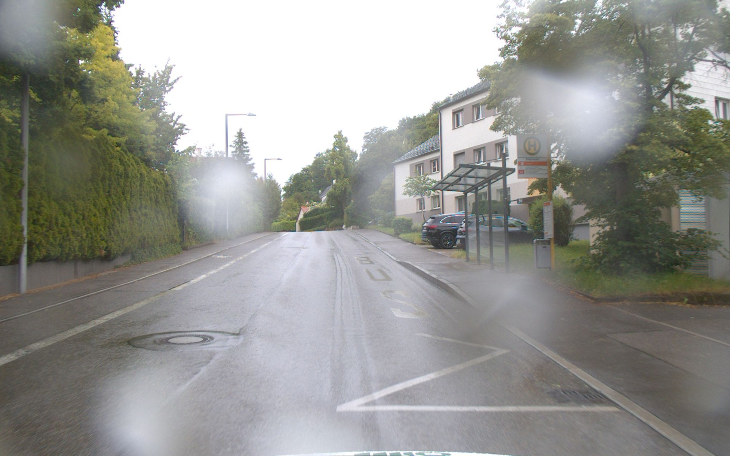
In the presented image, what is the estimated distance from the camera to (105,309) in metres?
10.9

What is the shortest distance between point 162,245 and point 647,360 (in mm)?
19995

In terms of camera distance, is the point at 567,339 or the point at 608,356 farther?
the point at 567,339

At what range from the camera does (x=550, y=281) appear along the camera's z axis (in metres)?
13.5

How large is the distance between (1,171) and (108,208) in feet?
17.0

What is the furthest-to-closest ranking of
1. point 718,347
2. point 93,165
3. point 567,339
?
point 93,165 > point 567,339 > point 718,347

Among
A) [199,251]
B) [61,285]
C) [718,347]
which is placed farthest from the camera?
[199,251]

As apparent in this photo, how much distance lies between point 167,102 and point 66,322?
34463mm

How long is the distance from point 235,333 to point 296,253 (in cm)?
1860

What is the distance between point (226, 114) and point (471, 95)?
1628cm

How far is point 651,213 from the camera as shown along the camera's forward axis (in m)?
14.7

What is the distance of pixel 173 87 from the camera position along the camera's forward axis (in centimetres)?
4102

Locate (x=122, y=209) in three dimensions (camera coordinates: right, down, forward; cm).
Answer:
(-738, -43, 1820)

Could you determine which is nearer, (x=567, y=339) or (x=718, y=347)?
(x=718, y=347)

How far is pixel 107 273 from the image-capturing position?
16.8 meters

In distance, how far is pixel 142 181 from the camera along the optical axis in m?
20.7

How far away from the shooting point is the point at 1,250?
1197 centimetres

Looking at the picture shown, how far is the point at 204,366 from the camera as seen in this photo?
6631 millimetres

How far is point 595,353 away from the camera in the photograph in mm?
7144

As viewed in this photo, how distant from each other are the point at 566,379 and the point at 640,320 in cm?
336

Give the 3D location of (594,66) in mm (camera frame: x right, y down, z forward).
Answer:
(3939, -2656, 10843)

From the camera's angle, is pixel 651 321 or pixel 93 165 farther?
pixel 93 165

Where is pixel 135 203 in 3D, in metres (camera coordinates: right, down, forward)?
(-7.49, -0.63, 19.56)
